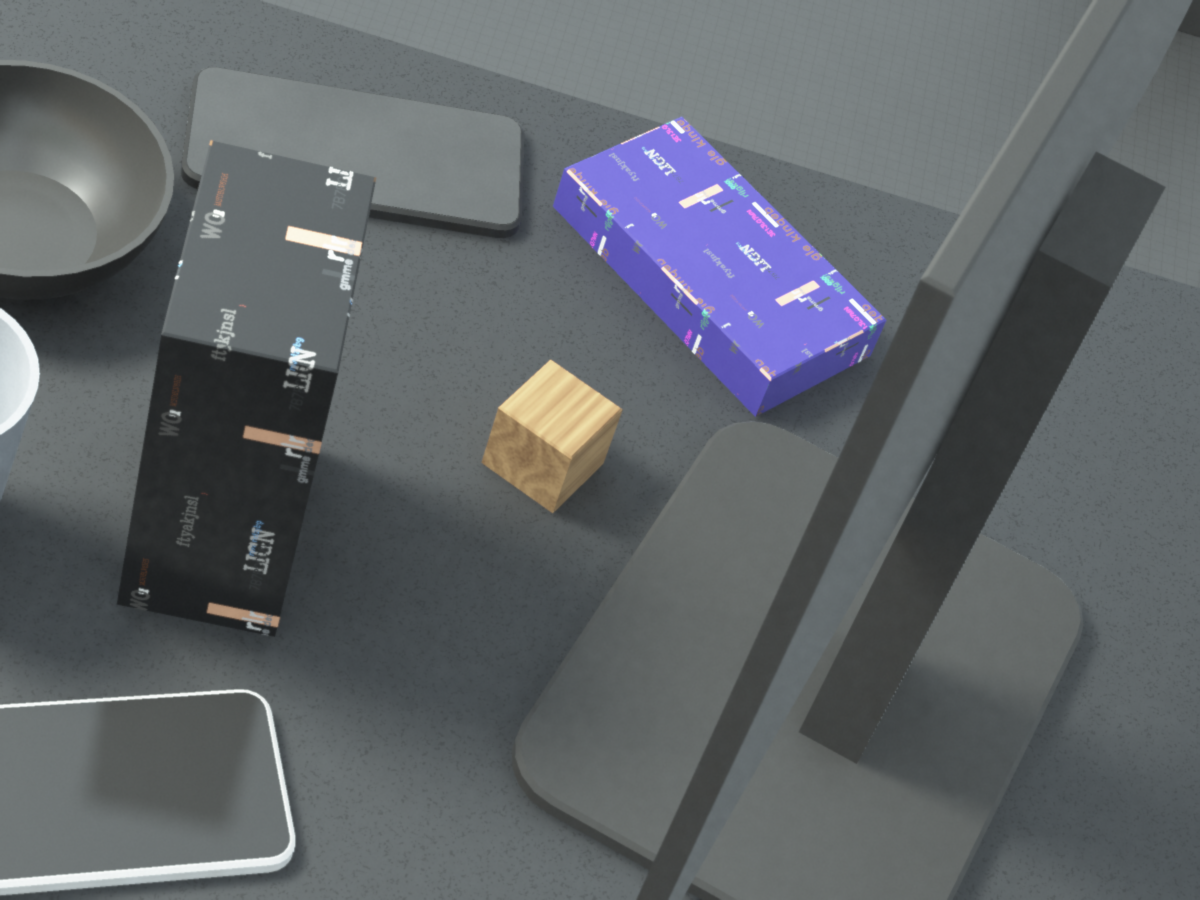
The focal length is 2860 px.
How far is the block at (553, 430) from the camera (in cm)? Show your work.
True size ≈ 4.9 cm
Opposite edges: (515, 485), (586, 385)
Apparent size = √((586 - 515)² + (485 - 385)²) = 123 px
Depth = focal length × true size / apparent size = 2860 × 4.9 / 123 = 113.9 cm
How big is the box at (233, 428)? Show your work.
True size ≈ 17.9 cm
Opposite edges: (194, 620), (290, 158)
Apparent size = √((290 - 194)² + (620 - 158)²) = 472 px
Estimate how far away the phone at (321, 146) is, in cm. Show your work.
True size ≈ 14.5 cm
Opposite edges: (187, 124), (522, 180)
Apparent size = √((522 - 187)² + (180 - 124)²) = 340 px
Depth = focal length × true size / apparent size = 2860 × 14.5 / 340 = 122.0 cm
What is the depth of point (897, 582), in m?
1.01
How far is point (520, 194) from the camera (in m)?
1.24
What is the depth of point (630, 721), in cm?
107.2
